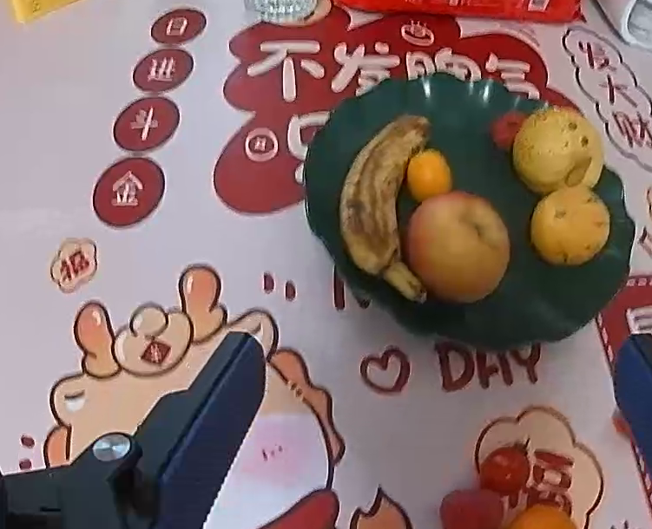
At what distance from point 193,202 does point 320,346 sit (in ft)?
0.444

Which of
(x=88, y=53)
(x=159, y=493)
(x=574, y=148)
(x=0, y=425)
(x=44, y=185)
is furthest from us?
(x=88, y=53)

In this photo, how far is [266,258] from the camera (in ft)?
1.130

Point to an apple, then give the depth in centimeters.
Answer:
(458, 247), 28.8 centimeters

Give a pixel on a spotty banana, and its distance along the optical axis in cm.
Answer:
[376, 191], 32.8 cm

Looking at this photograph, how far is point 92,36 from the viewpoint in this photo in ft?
1.495

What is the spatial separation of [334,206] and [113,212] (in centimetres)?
15.8

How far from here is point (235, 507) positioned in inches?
10.40

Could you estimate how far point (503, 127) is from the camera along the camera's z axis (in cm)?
38.3

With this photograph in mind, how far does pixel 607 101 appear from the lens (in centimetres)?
45.5

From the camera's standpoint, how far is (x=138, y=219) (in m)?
0.353

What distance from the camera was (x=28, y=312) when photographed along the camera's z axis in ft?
1.023

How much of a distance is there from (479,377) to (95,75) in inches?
15.70

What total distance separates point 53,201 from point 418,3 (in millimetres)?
383

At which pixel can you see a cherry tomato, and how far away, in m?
(508, 127), 0.381 m

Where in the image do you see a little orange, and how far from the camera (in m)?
(430, 173), 0.342 m

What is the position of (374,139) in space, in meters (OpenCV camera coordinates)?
(0.033, -0.087, 0.362)

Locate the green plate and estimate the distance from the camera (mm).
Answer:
(523, 316), 316 mm

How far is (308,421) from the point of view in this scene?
0.292m

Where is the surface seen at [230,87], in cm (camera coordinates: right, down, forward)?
(-8.4, -14.5, 42.5)

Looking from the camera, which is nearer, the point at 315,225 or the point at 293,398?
the point at 293,398
